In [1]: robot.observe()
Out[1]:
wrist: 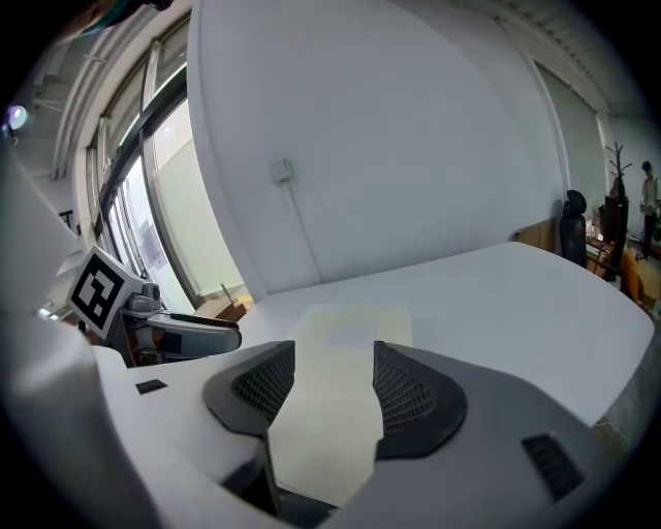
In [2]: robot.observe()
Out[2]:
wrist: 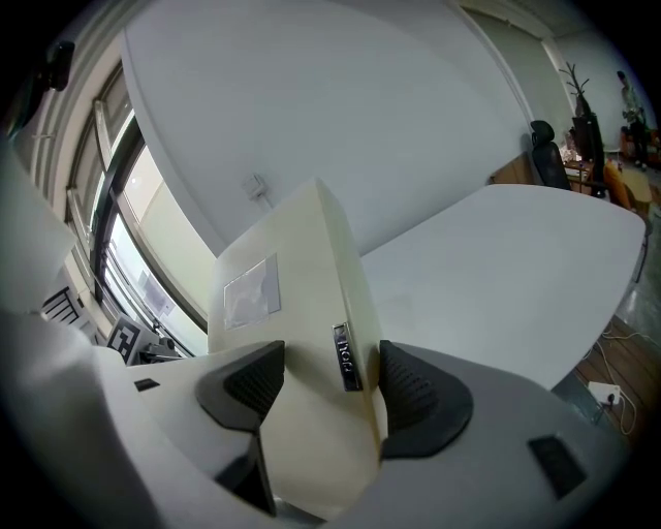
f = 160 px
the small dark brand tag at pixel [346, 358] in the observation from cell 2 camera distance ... 8.0 centimeters
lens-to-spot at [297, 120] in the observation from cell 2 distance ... 47.7 centimeters
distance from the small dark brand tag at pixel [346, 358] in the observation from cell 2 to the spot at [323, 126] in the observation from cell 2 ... 72.1 centimeters
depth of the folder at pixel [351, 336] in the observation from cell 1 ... 26.2 centimeters
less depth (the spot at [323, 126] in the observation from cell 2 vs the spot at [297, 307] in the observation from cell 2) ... the spot at [297, 307] in the observation from cell 2
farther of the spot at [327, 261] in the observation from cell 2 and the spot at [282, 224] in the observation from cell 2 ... the spot at [282, 224] in the observation from cell 2
